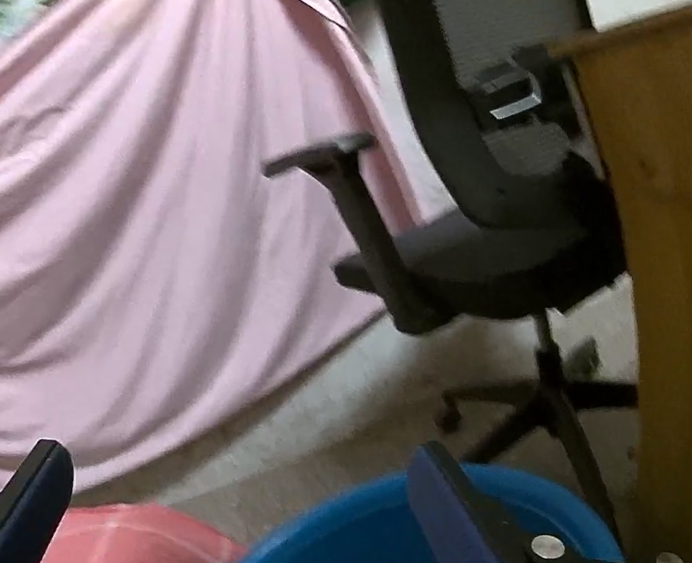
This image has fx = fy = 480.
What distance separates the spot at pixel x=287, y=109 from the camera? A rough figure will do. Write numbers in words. One hundred three centimetres
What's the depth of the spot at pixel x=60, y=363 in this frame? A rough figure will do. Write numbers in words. Ninety-six centimetres
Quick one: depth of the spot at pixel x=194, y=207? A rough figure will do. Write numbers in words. One hundred one centimetres
